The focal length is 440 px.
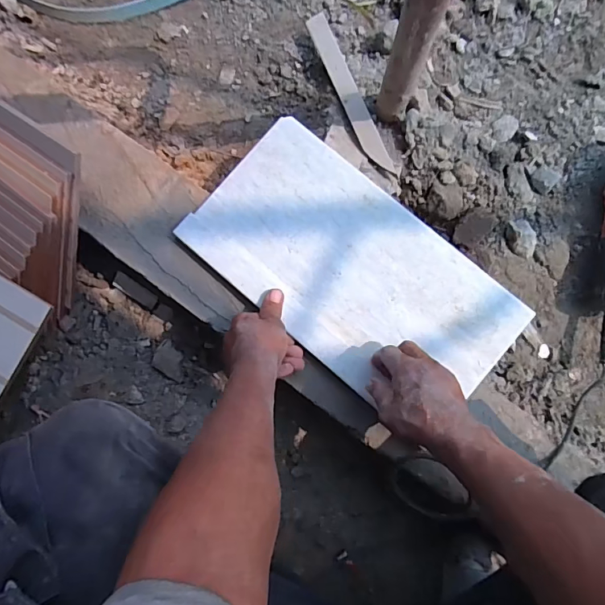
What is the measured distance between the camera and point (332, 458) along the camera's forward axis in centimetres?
62.5

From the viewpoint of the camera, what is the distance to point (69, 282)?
622 millimetres

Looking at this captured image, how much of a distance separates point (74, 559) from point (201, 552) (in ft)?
0.306

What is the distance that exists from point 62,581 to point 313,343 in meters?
0.321

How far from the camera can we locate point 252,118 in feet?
2.266

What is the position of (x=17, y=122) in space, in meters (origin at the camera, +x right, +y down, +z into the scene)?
(-0.328, -0.207, 0.521)

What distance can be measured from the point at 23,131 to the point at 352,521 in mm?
647

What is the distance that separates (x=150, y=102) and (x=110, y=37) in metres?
0.140

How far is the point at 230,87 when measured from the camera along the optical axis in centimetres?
71.2

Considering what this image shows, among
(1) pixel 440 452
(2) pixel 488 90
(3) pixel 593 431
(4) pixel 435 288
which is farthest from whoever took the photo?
(2) pixel 488 90

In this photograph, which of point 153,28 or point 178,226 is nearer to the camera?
point 178,226

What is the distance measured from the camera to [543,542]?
0.929ft

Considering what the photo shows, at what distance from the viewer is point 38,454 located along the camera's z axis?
31.4 cm

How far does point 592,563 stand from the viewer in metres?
0.259

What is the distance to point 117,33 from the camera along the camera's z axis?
2.398 feet

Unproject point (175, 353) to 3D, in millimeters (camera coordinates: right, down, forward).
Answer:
(-182, 73, 638)

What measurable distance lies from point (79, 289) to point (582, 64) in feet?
2.851

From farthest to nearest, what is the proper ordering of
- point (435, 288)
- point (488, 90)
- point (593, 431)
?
point (488, 90)
point (593, 431)
point (435, 288)

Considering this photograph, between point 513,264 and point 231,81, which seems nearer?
point 513,264

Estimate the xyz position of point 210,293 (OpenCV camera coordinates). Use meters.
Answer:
(-0.116, -0.010, 0.561)

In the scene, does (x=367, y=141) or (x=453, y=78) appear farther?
(x=453, y=78)

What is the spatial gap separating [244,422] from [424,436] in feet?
0.536

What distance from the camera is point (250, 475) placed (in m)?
0.310
